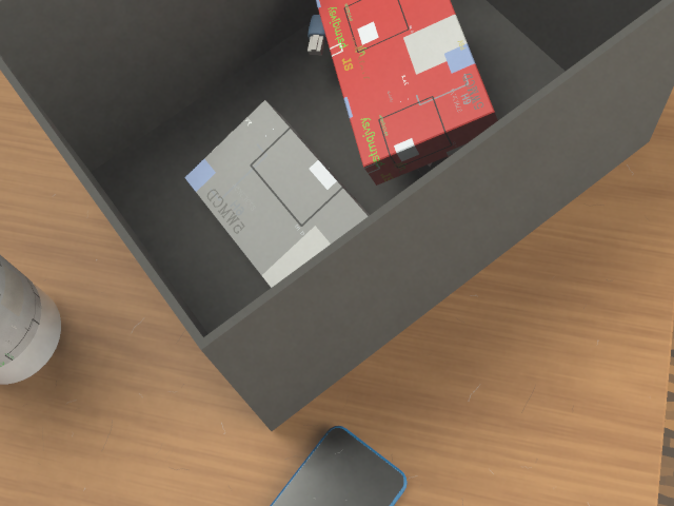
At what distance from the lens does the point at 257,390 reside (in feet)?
1.882

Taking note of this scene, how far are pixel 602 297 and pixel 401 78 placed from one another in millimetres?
236

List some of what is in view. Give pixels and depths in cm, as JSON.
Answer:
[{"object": "plug", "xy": [316, 36], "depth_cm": 73.9}, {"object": "box", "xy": [274, 194], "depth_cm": 69.1}]

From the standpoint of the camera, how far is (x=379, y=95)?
2.127ft

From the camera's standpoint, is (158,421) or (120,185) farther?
(120,185)

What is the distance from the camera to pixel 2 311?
62.6 cm

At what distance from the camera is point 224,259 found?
726 millimetres

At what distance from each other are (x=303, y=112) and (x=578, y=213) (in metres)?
0.258

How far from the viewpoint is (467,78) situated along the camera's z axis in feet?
2.049

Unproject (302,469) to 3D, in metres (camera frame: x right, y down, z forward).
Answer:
(-0.026, 0.163, 0.644)

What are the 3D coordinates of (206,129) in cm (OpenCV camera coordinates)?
(-11.9, -11.3, 78.0)

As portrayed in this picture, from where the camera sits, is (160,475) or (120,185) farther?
(120,185)

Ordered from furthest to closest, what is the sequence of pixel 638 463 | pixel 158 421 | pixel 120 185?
pixel 120 185, pixel 158 421, pixel 638 463

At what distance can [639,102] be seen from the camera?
24.89 inches

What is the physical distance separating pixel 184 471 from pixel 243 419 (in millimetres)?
60

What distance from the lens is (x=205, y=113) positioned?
30.98 inches

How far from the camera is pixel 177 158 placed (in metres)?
0.771

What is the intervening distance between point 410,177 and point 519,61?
15.2cm
